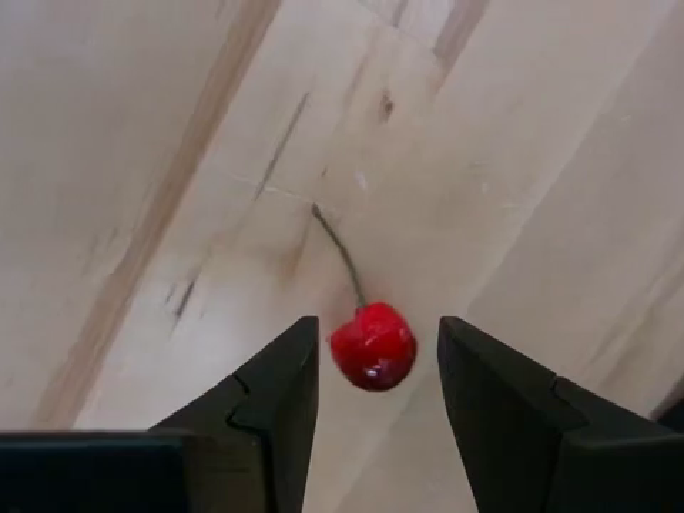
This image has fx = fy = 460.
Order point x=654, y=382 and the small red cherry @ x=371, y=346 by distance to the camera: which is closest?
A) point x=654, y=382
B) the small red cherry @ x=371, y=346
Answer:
B
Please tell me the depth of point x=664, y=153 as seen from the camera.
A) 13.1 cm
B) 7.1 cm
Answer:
A
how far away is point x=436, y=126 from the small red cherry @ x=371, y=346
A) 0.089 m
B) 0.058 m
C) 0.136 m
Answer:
B
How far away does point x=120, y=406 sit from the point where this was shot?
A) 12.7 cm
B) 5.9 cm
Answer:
A
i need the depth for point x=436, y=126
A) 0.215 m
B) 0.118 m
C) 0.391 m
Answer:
B
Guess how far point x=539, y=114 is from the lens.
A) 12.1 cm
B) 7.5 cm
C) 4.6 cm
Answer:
A
